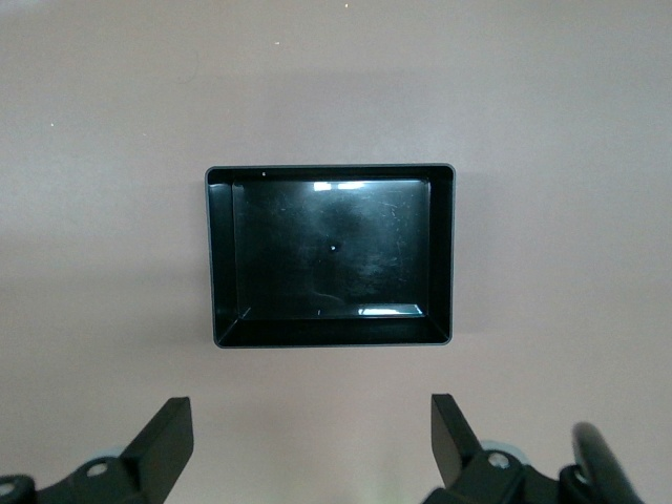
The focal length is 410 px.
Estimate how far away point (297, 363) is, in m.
0.660
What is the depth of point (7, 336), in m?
0.656
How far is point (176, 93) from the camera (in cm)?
60.6
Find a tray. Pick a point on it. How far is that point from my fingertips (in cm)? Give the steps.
Where the fingertips would meet: pixel (311, 401), depth ≈ 16.4 cm
Tray: pixel (332, 256), depth ≈ 63.5 cm
Ahead = object depth - fingertip depth = 63.5 - 16.4 = 47.1 cm
Right of the fingertips ≈ 0.1 cm
Down from the fingertips ≈ -5.5 cm
Total distance = √(ahead² + right² + down²) = √(47.1² + 0.1² + (-5.5)²) = 47.4 cm
